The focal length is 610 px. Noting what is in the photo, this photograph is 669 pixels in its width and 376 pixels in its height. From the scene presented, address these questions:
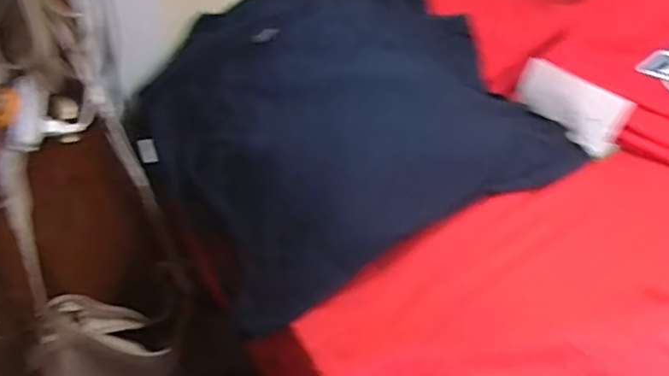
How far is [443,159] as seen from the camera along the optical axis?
2.317 feet

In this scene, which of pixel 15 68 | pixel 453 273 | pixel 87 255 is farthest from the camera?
pixel 87 255

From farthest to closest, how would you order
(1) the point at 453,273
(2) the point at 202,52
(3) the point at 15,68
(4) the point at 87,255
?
(4) the point at 87,255, (2) the point at 202,52, (1) the point at 453,273, (3) the point at 15,68

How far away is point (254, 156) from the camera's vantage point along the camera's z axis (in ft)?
2.29

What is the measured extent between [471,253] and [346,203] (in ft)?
0.49

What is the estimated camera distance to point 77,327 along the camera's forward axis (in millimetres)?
782

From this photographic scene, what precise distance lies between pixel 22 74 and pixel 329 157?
1.014 ft

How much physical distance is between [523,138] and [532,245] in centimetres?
14.6

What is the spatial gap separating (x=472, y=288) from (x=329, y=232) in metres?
0.17

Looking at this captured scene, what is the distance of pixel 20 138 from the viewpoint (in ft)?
1.85

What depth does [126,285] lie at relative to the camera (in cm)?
92.4

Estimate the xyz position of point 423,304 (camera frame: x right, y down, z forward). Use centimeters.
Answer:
(9.6, 12.5, 64.9)

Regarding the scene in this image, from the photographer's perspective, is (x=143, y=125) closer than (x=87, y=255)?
Yes

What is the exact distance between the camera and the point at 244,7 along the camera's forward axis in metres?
0.80

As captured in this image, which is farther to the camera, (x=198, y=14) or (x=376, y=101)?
(x=198, y=14)

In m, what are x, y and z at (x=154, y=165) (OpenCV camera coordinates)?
(-0.228, -0.029, 0.773)

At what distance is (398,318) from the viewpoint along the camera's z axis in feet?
2.10

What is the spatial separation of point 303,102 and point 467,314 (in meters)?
0.30

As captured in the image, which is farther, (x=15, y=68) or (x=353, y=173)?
(x=353, y=173)

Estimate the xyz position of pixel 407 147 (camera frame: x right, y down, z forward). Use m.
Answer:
(0.083, -0.046, 0.687)

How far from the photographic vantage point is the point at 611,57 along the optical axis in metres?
0.85

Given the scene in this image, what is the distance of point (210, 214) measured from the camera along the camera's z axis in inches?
30.03

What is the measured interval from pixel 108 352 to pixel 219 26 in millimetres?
446
